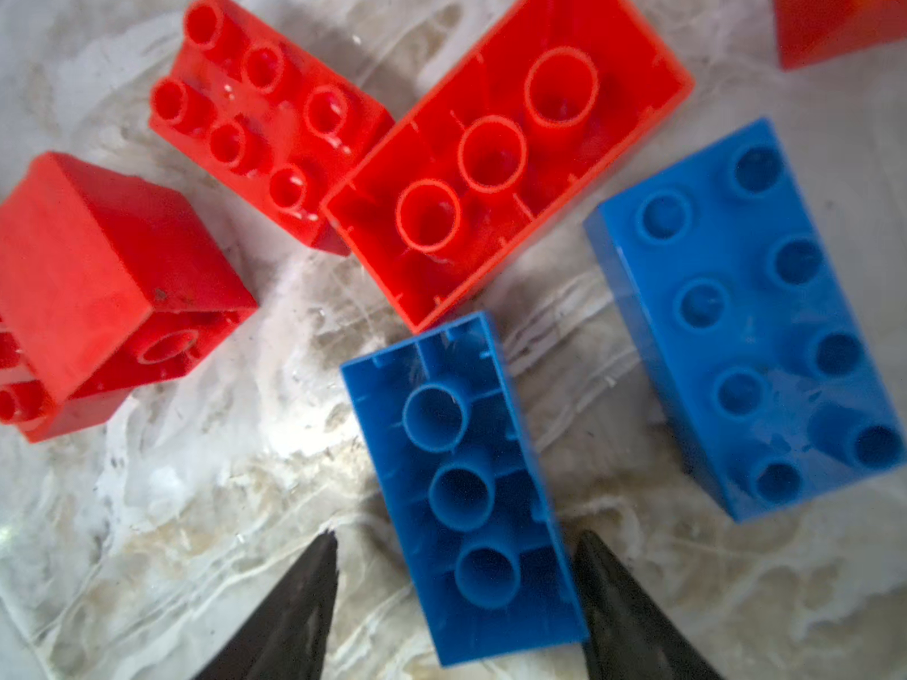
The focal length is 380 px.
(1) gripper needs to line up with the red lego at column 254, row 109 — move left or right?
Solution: left
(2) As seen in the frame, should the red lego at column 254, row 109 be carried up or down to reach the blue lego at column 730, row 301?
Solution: down
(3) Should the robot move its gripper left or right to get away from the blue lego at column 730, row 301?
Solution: left
